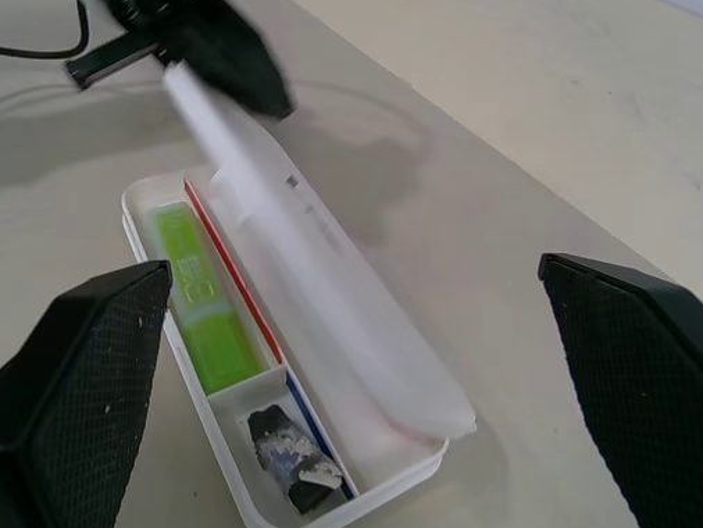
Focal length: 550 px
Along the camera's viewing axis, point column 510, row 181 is 36cm out.
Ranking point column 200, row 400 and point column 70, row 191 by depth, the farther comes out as point column 70, row 191.
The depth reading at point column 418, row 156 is 36cm.
